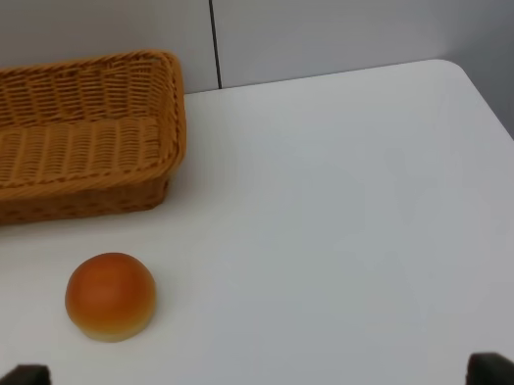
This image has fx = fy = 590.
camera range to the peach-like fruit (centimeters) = 42.2
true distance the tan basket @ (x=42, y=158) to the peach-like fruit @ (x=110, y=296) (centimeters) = 23.3
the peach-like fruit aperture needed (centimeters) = 6.5
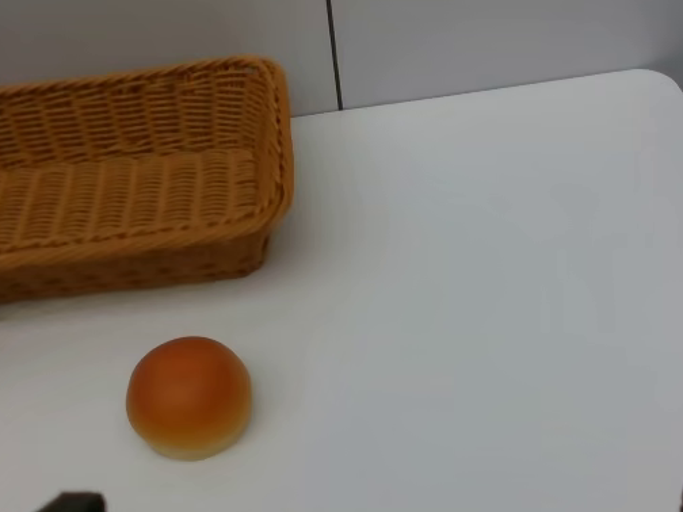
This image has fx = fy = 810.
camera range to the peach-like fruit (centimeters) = 42.2
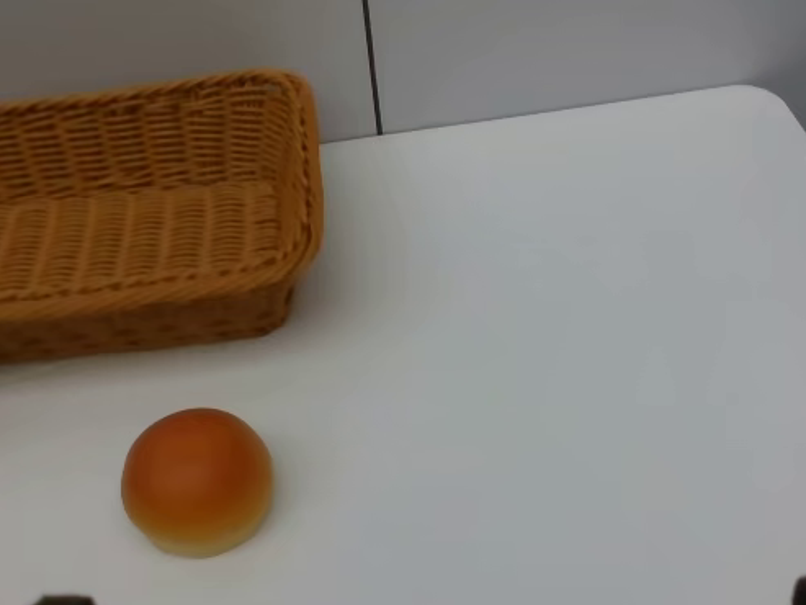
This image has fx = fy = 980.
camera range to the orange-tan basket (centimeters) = 60.4
